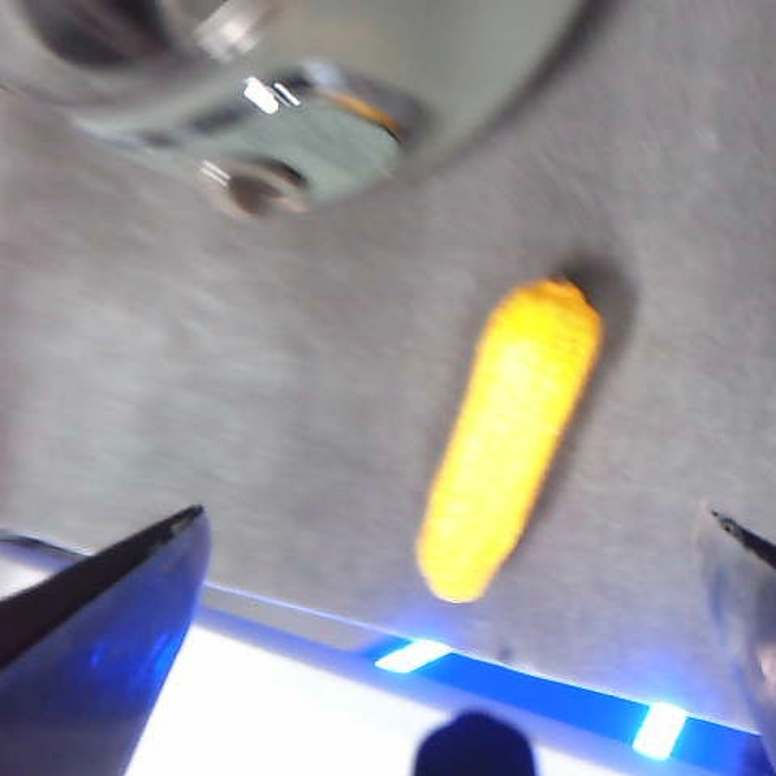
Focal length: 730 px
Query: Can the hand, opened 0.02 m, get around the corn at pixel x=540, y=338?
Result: Nope
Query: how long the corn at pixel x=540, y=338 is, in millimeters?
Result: Approximately 138 mm.
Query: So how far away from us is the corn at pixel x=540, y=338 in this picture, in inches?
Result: 10.1 in, roughly.
